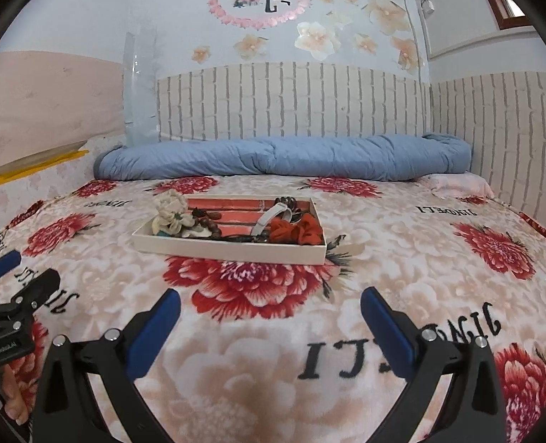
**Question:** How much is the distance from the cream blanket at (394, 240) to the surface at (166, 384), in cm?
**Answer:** Best guess: 41.9cm.

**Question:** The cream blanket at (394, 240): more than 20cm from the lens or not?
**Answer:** yes

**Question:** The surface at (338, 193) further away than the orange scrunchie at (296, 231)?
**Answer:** yes

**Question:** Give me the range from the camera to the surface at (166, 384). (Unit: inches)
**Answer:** 5.4in from the camera.

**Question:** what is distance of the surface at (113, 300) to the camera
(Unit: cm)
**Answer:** Roughly 22.6cm from the viewpoint.

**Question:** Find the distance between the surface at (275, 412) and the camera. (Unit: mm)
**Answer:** Around 122mm.

